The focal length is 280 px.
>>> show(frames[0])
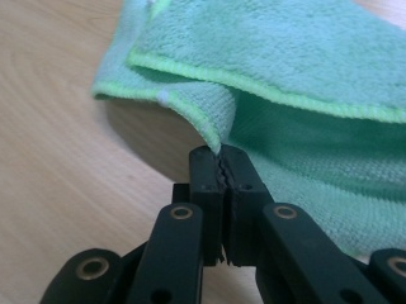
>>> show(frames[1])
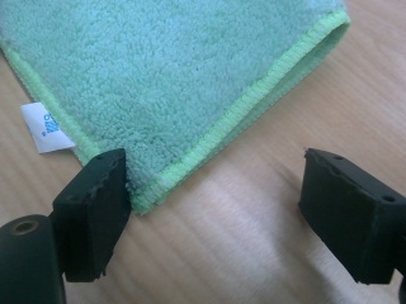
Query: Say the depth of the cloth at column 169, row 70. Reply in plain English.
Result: Looks like 111 mm.
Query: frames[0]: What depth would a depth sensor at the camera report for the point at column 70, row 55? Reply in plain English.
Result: About 175 mm.
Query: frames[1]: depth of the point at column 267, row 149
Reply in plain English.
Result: 115 mm.
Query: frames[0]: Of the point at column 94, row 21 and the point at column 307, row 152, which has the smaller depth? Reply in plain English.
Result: The point at column 307, row 152 is nearer the lens.
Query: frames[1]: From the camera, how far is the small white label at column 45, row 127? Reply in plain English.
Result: The small white label at column 45, row 127 sits about 111 mm away.
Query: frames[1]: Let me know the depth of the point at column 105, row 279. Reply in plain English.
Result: 93 mm or so.
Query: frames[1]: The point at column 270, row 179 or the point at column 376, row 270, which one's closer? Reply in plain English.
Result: The nearer one is the point at column 376, row 270.
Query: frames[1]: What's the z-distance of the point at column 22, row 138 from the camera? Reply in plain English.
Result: Roughly 113 mm from the viewpoint.
